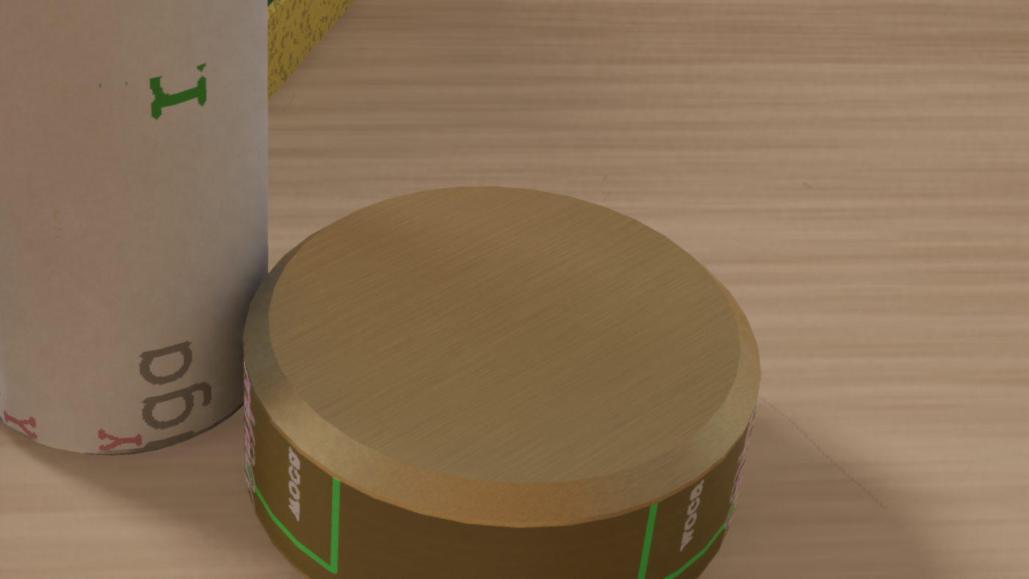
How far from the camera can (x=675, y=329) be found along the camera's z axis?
29.9 centimetres

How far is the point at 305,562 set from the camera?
289 mm

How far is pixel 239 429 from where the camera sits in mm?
323

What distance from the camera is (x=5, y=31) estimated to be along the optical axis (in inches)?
10.28

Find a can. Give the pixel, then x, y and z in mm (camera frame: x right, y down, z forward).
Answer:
(495,394), at (-3, 16, 283)

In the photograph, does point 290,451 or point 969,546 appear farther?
point 969,546

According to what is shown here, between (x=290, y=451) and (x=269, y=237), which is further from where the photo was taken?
(x=269, y=237)

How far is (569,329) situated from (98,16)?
90 millimetres

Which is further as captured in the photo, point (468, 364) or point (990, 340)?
point (990, 340)

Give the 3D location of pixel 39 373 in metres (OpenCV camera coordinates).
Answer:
(-0.078, 0.014, 0.300)

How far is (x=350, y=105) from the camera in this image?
0.41 m

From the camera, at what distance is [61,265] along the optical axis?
285 millimetres

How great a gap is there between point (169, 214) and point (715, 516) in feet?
0.32

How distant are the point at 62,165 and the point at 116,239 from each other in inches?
0.61

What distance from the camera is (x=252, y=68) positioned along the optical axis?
0.935ft

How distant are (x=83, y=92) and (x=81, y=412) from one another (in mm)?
63

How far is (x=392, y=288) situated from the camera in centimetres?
30.2

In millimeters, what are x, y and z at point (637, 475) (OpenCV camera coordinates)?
(18, 28, 272)
